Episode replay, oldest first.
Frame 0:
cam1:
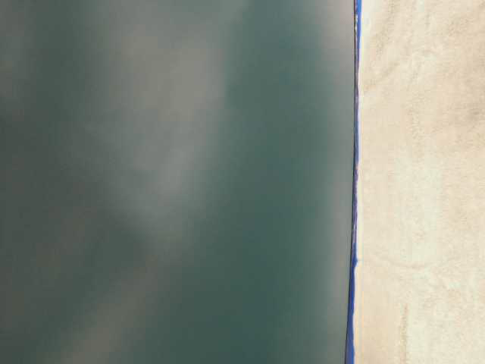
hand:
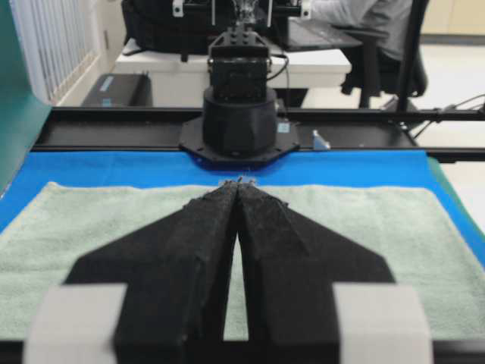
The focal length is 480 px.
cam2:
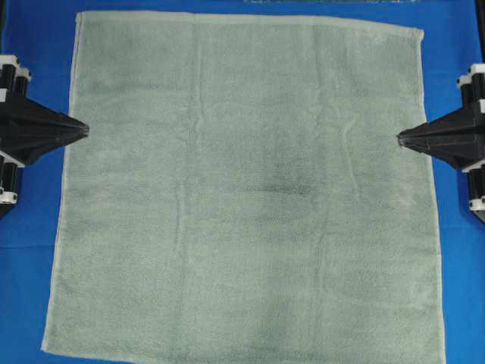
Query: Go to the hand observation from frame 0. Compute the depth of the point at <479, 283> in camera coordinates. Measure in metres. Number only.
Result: 0.089
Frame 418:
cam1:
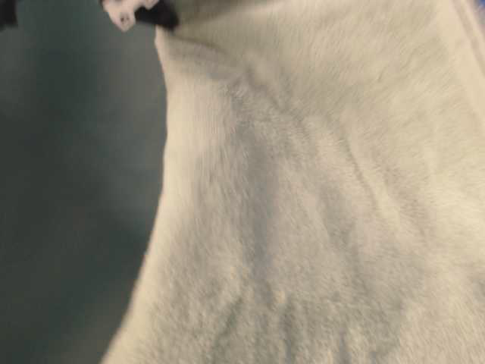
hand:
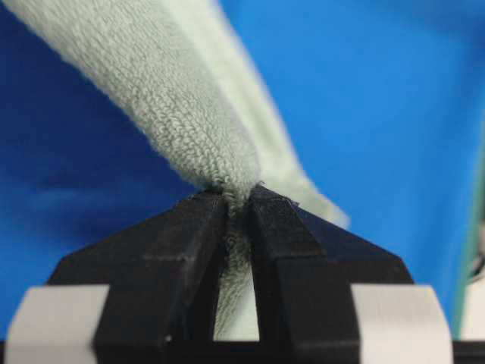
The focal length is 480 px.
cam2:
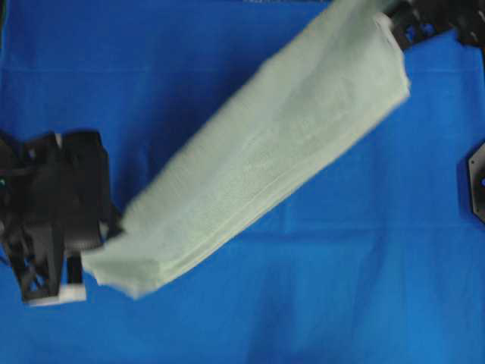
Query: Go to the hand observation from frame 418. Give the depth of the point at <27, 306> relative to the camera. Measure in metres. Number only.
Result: 0.090
